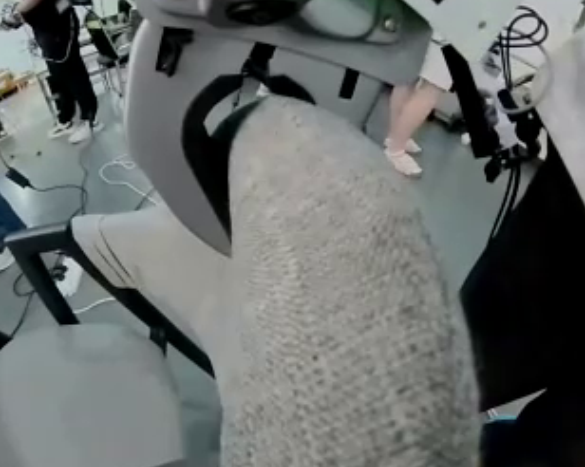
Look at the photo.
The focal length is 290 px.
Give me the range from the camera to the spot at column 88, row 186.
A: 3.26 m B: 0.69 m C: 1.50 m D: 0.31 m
C
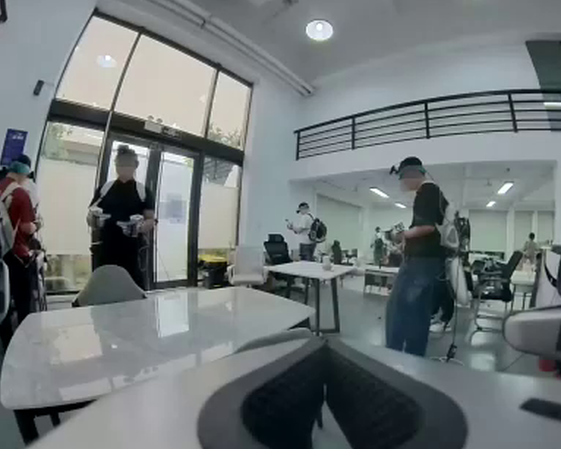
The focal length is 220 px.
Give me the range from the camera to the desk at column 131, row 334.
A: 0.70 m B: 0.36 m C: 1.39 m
A
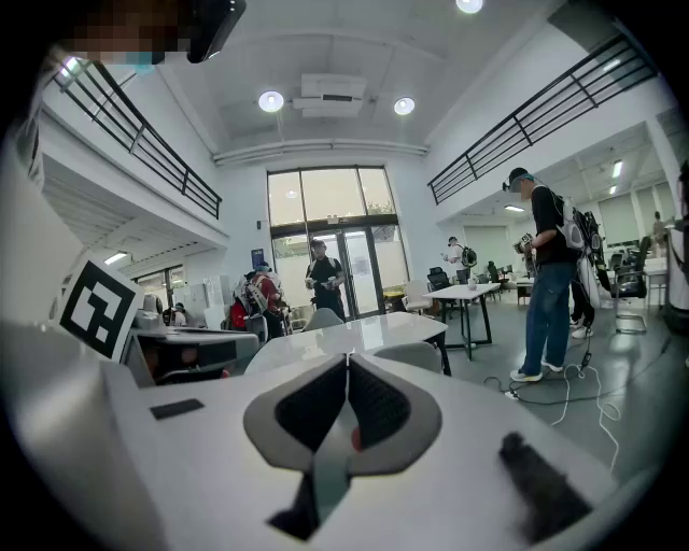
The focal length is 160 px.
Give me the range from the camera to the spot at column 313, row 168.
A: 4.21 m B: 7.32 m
A
